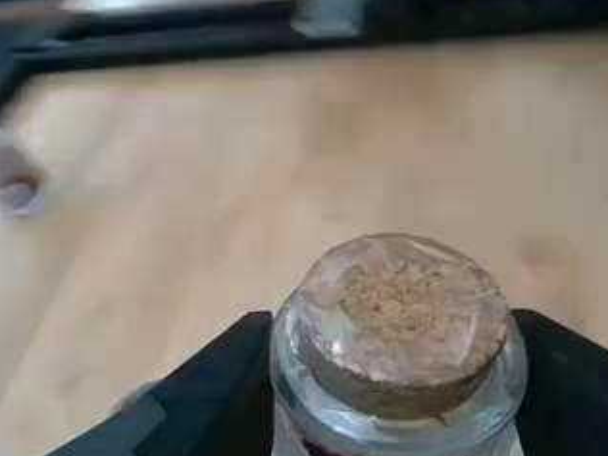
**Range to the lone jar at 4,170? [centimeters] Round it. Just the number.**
46

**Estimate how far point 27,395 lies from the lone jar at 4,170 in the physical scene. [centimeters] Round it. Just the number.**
18

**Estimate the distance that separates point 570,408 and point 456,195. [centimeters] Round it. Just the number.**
33

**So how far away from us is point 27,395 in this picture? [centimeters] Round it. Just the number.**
37

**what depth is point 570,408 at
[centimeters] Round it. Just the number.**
8

